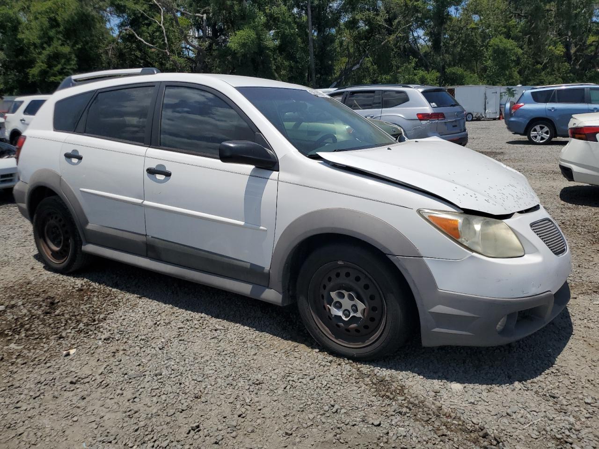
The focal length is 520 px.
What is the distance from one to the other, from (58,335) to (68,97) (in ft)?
7.32

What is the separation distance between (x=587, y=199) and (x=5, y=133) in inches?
535

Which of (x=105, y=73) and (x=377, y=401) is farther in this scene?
(x=105, y=73)

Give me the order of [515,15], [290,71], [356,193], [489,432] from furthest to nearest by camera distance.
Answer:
[515,15], [290,71], [356,193], [489,432]

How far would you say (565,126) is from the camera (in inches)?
578

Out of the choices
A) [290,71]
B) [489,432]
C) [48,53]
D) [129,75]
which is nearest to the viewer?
[489,432]

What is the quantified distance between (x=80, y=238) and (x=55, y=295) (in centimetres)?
52

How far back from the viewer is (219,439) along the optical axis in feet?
8.61

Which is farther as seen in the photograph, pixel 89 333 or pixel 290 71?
pixel 290 71

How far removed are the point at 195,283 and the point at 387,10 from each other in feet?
138

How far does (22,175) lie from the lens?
4.85 m

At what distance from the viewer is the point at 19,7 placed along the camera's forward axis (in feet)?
104

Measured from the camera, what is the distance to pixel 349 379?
123 inches

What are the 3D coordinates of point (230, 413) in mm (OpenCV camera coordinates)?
(-370, 1018, 2826)

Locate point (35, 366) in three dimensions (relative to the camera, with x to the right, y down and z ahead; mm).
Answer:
(-1690, 910, 3359)

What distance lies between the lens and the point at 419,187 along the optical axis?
298 cm

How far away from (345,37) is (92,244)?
134 feet

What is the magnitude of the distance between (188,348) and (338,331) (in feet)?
3.36

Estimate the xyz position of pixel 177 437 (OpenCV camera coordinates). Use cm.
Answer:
(-61, 107, 264)

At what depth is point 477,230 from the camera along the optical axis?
2.89 metres

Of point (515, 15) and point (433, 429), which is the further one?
point (515, 15)

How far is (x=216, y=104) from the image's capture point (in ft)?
12.3

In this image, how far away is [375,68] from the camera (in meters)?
43.8
